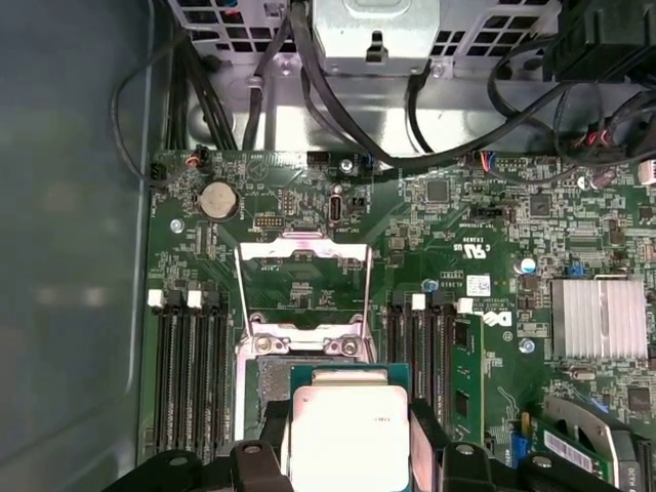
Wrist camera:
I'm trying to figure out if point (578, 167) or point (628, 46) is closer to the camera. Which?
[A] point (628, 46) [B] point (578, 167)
[A] point (628, 46)
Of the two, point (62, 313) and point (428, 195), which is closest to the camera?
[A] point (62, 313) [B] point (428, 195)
[A] point (62, 313)
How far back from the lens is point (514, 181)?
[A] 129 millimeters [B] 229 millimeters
[B] 229 millimeters
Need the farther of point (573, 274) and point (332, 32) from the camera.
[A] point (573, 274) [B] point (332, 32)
[A] point (573, 274)
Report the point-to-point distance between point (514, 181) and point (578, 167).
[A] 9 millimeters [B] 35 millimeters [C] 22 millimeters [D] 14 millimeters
[B] 35 millimeters
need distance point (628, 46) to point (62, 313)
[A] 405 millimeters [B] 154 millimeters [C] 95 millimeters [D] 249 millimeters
[D] 249 millimeters
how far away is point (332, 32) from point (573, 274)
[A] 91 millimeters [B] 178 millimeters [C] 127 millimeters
[B] 178 millimeters
